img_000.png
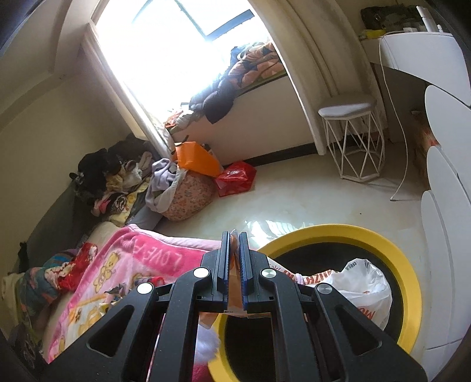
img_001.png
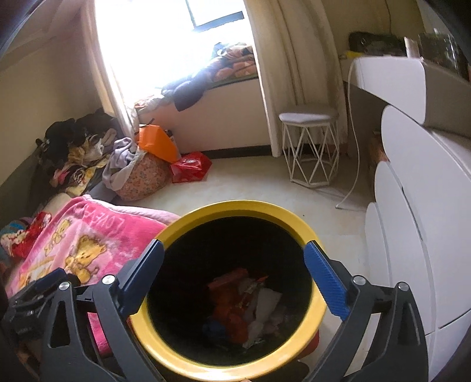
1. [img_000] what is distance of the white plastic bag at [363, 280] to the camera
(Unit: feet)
0.3
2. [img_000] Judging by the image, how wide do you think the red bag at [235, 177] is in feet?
1.2
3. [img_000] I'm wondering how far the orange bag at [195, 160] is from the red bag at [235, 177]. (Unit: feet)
1.2
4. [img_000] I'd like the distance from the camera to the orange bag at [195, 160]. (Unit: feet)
4.9
